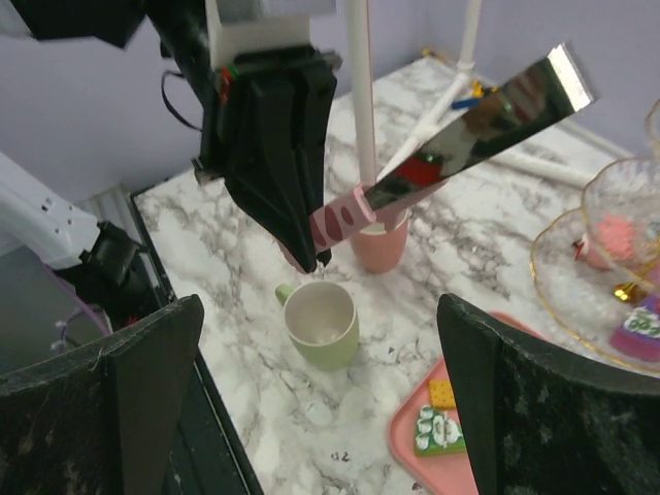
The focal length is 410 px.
Operator: If the yellow cracker at (440, 392) and the pale-green mug at (322, 322) swapped places, which one would move rightward in the picture, the pale-green mug at (322, 322) or the yellow cracker at (440, 392)?
Robot: The pale-green mug.
Operator: Sweeping your gaze from the left side of the picture, which of the yellow cracker at (440, 392) or the pale-green mug at (322, 322) would you notice earlier?
Robot: The pale-green mug.
